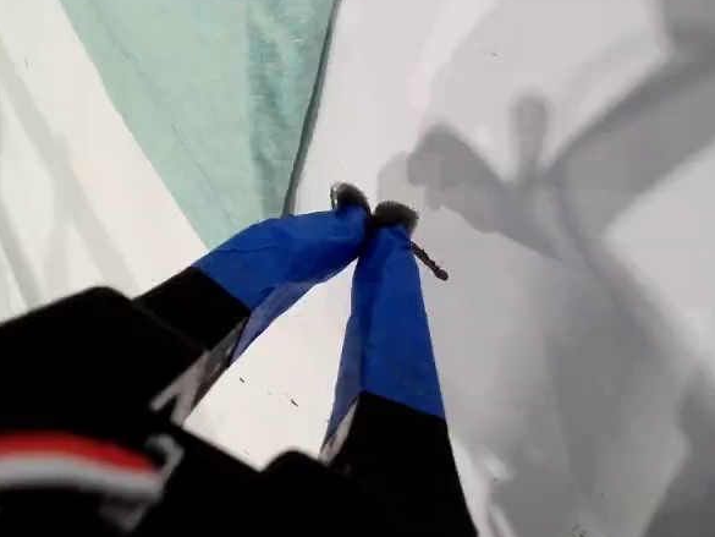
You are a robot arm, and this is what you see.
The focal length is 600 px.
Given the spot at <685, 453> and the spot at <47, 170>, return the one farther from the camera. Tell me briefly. the spot at <47, 170>
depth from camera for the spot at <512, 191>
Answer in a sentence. I'd say 16.5 cm.
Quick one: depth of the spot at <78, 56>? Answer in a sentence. The camera is 32.3 cm from the spot at <78, 56>.
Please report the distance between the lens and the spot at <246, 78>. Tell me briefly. 21.9 cm, roughly.
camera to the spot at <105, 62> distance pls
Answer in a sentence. I'd estimate 29.8 cm.
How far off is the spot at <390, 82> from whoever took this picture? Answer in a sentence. That's 18.6 cm.
